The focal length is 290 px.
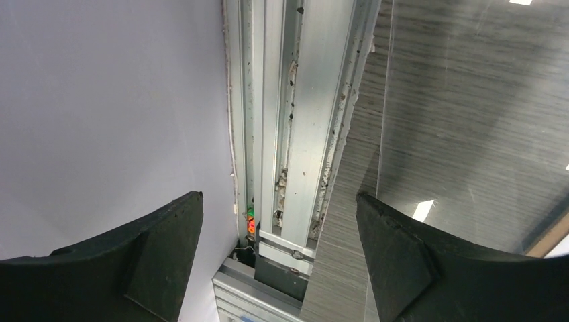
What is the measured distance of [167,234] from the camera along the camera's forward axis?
0.341 ft

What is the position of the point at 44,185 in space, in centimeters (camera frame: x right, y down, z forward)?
(-8.7, 0.8, 10.4)

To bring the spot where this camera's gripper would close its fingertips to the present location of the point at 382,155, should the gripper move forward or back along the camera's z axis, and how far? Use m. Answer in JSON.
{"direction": "back", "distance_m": 0.020}

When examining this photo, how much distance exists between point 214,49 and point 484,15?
0.452 ft

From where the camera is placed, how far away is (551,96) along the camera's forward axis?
0.296 ft

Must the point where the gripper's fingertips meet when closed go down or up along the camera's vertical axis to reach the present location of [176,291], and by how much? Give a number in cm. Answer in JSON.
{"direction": "down", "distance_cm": 3.3}

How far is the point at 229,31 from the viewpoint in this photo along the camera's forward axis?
0.175 meters

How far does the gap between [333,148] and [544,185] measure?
9.0 centimetres

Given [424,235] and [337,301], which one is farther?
[337,301]

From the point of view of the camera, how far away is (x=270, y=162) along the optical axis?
0.189m

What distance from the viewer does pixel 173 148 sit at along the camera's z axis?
0.559 feet

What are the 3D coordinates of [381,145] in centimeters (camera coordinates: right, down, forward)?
(4.2, -0.7, 12.7)

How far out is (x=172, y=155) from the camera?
17.2 cm

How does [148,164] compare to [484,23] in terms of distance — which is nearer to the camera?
[484,23]

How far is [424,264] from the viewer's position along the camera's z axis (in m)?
0.080

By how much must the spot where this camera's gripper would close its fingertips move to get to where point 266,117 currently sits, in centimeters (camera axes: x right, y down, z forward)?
(-0.8, -4.4, 1.8)

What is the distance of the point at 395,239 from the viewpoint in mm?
100

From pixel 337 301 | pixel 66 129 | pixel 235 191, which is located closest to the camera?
pixel 66 129

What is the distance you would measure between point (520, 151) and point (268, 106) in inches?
4.52

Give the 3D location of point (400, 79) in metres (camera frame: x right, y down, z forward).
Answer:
(0.043, -0.031, 0.106)

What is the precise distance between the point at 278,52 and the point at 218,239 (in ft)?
0.654

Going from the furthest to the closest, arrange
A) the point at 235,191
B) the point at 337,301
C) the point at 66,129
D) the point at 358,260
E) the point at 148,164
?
the point at 235,191 → the point at 337,301 → the point at 358,260 → the point at 148,164 → the point at 66,129

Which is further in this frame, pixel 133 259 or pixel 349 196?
pixel 349 196

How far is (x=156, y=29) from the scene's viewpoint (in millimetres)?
130

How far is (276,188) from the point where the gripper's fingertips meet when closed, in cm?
5.3

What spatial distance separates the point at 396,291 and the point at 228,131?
0.547ft

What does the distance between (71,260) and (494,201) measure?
0.479ft
